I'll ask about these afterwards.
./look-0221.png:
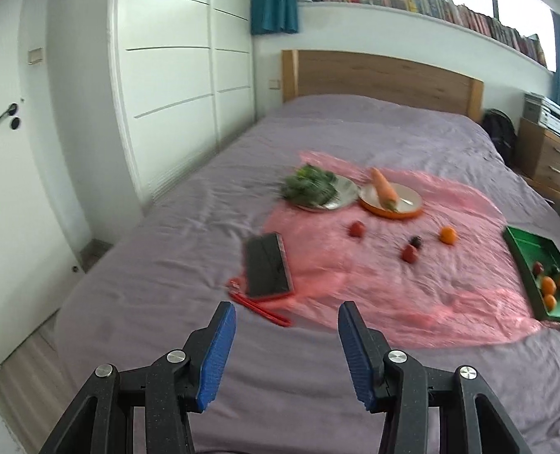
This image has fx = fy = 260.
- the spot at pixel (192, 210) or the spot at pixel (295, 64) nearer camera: The spot at pixel (192, 210)
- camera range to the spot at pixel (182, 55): 38.3in
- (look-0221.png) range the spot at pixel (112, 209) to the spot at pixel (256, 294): 39.9in
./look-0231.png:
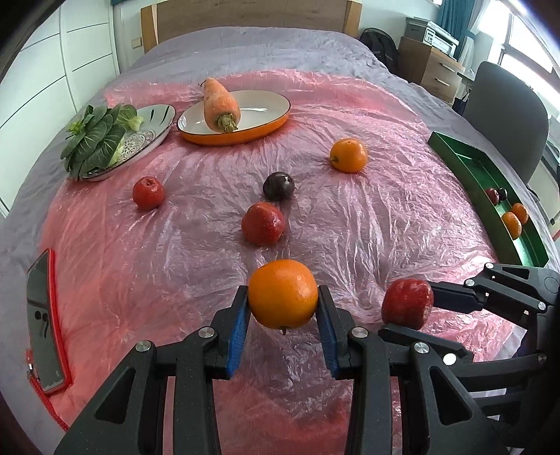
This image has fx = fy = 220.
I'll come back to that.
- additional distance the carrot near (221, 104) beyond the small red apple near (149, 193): 2.3in
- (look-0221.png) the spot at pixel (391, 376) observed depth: 2.5in
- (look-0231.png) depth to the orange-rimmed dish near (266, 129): 9.6in
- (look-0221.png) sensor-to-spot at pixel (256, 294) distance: 15.5in
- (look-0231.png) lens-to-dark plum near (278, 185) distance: 7.2in
